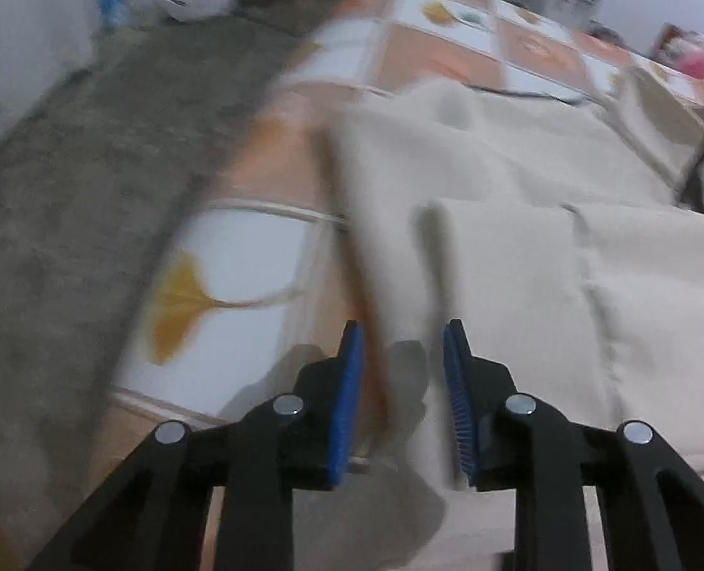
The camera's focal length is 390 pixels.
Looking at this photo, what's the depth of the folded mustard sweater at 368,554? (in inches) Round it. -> This photo doesn't show any folded mustard sweater.
I'd like the distance from the camera to the spot at 585,152. (in inches) Round it. -> 8 in.
folded sleeve visible? Answer yes or no. -> Yes.
Distance of the large cream garment at 622,188 from the lens? (in inches) Round it. -> 8 in.
